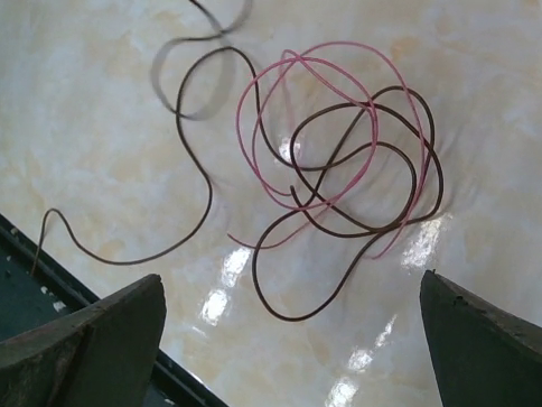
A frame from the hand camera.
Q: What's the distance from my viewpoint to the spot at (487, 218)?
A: Roughly 188 millimeters.
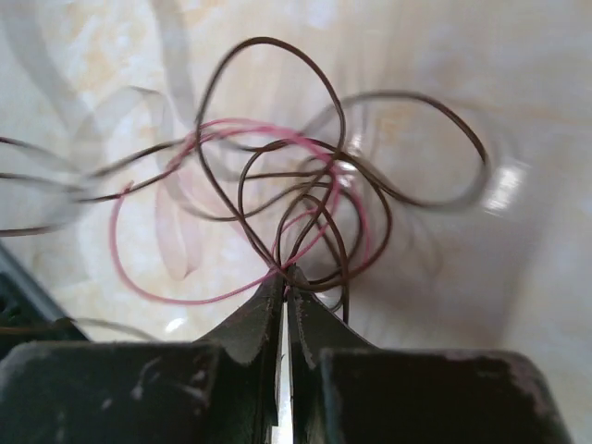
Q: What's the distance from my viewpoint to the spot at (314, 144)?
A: Roughly 146 millimeters.
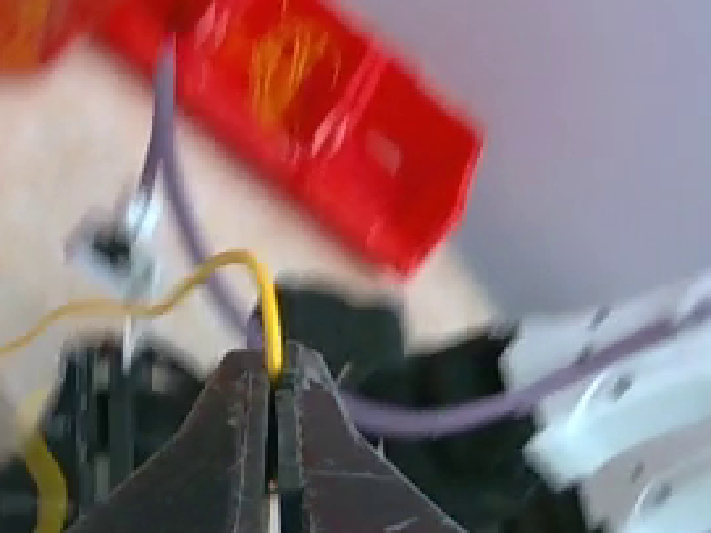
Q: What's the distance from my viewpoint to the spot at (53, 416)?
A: Roughly 475 millimeters.
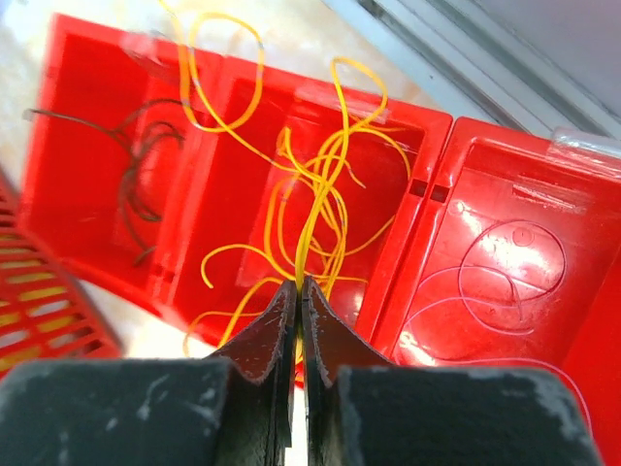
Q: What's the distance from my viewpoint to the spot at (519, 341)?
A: Roughly 229 millimeters.
